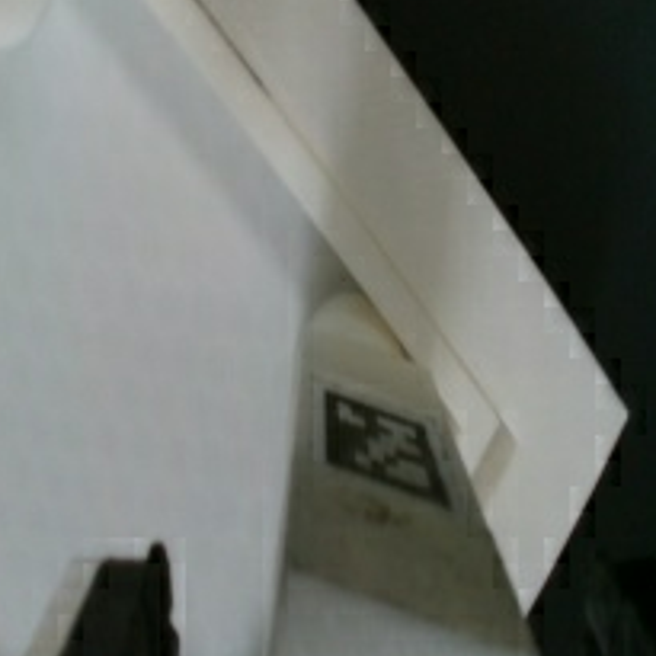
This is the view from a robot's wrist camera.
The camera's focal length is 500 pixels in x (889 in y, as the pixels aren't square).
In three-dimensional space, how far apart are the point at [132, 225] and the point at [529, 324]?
105 mm
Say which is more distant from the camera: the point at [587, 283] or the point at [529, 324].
The point at [587, 283]
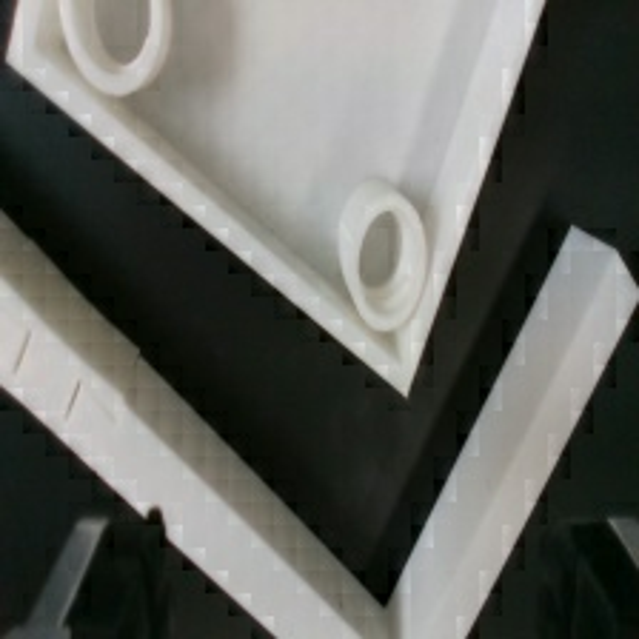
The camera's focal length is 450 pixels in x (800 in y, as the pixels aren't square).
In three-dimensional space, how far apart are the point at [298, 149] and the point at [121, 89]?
70 mm
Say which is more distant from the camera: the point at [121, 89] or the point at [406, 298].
The point at [406, 298]
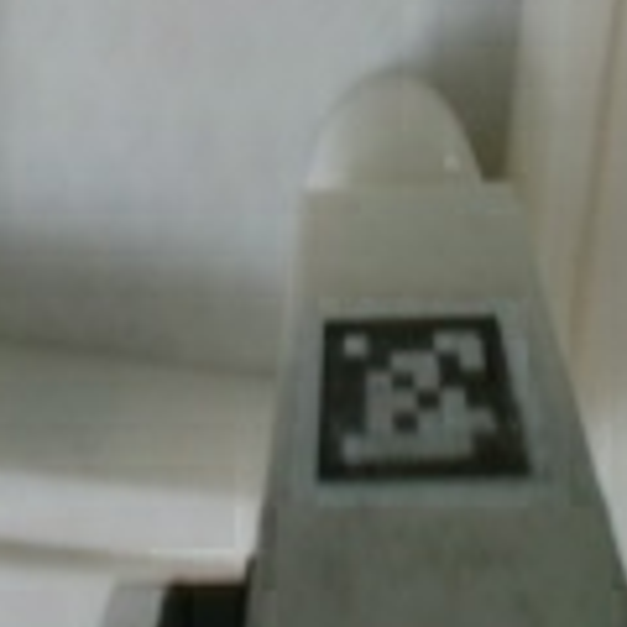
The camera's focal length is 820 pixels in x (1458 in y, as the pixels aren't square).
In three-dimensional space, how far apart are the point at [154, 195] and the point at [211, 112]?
14 mm
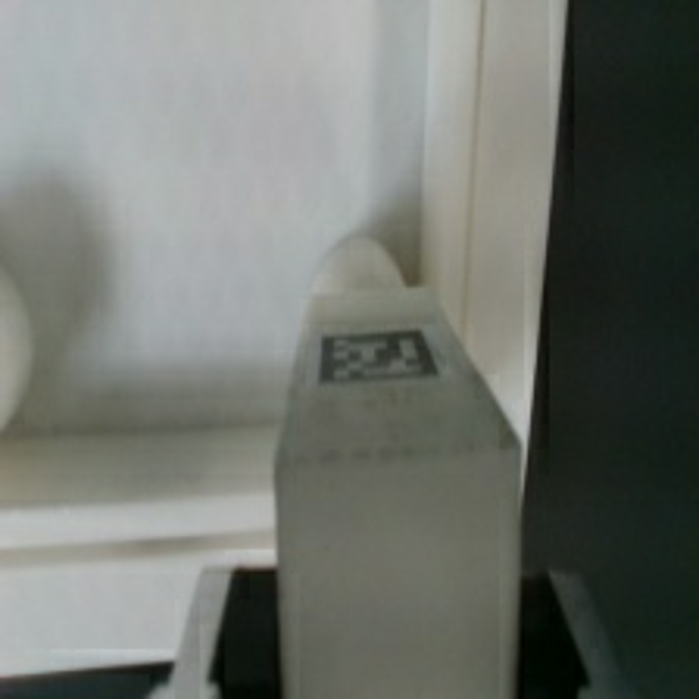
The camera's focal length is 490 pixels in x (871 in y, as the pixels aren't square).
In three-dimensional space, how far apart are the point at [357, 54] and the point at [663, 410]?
132 mm
